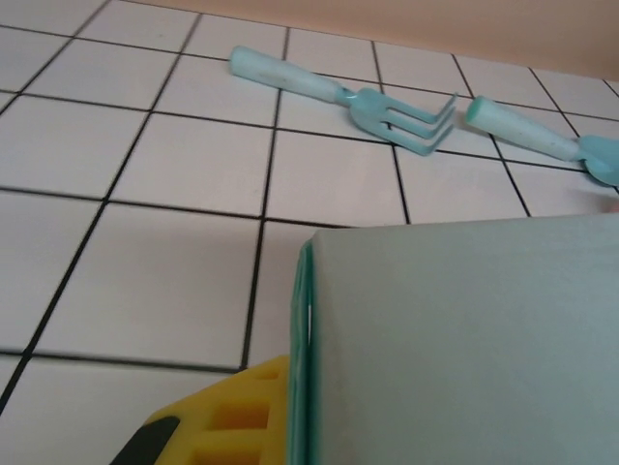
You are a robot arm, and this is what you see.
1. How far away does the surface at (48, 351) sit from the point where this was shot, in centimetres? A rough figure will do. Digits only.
18
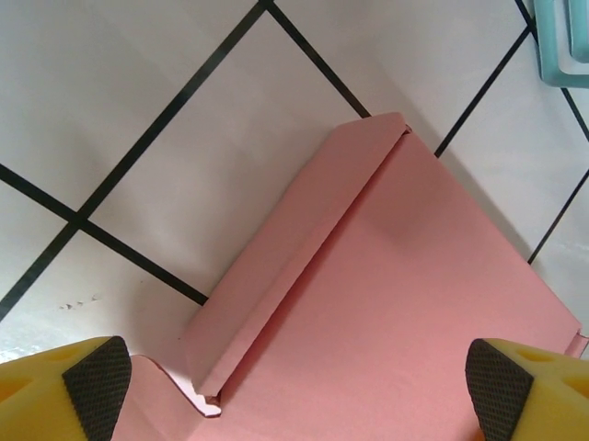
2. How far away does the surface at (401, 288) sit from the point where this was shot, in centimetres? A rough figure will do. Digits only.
12
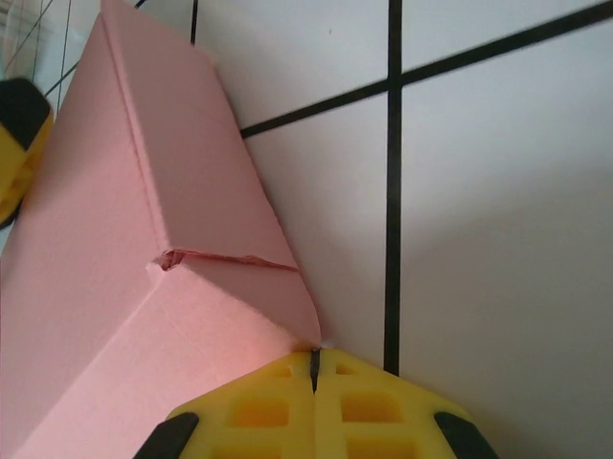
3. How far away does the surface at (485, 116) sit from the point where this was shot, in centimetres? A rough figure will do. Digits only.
8
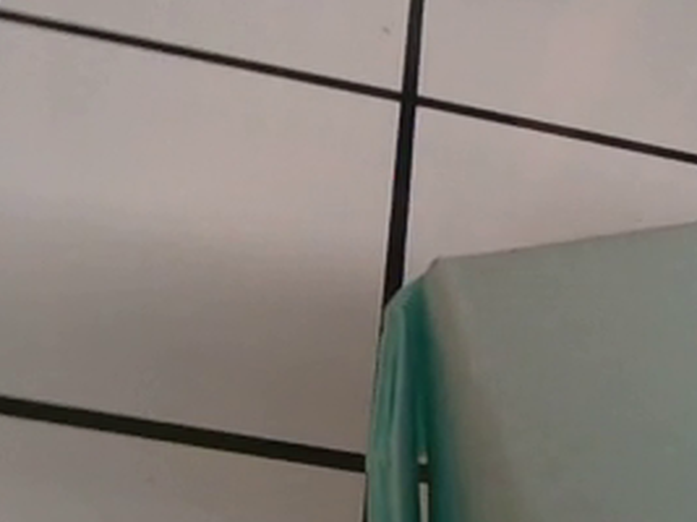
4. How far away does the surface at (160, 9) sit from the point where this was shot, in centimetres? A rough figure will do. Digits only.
25
